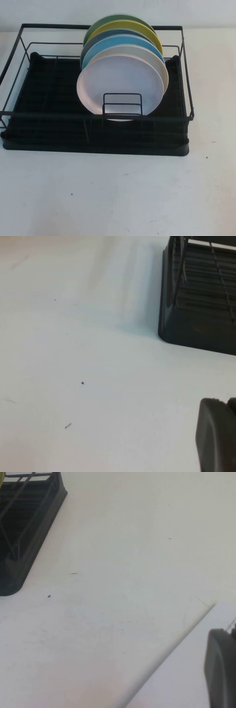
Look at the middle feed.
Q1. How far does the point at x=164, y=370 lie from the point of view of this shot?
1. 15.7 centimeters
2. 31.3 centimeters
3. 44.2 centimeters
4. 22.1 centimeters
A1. 2.

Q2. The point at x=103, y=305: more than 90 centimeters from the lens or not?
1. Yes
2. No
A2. 2.

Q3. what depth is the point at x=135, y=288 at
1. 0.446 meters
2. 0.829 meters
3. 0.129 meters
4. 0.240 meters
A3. 1.

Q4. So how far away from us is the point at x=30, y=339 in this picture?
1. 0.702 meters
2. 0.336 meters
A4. 2.

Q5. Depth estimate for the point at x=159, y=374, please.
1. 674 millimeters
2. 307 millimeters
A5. 2.

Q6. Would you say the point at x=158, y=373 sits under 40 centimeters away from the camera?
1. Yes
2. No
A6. 1.

